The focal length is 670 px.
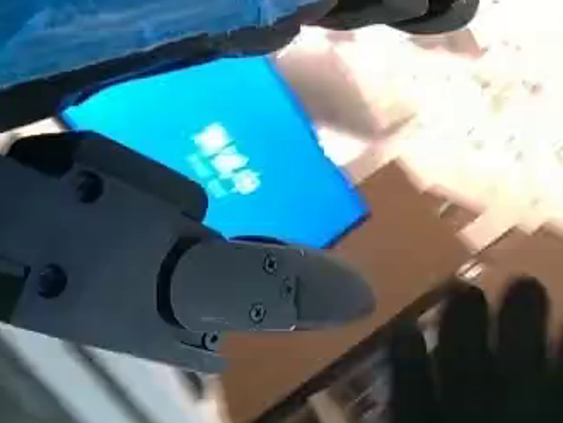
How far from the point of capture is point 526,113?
4186mm

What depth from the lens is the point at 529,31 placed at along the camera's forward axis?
370.2 cm

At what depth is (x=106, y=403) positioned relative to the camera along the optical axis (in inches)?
41.35

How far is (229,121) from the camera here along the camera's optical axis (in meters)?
1.150

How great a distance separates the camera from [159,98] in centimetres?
109.2

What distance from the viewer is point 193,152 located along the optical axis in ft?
3.728

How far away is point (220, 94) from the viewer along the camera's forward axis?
3.717ft

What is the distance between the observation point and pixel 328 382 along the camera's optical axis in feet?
11.827

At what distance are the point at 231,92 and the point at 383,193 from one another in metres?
3.095

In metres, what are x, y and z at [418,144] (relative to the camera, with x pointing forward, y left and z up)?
(5.534, -1.155, 0.566)

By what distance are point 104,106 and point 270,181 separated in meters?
0.312

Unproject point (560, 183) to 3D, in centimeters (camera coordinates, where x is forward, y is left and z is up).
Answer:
(417.6, -180.2, 18.2)

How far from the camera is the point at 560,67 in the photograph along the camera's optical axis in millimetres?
3604

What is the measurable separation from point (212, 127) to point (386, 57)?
4628 mm

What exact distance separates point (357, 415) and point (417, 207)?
1.346 m

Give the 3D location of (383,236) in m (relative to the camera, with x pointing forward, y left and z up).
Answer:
(4.000, -0.614, -0.148)
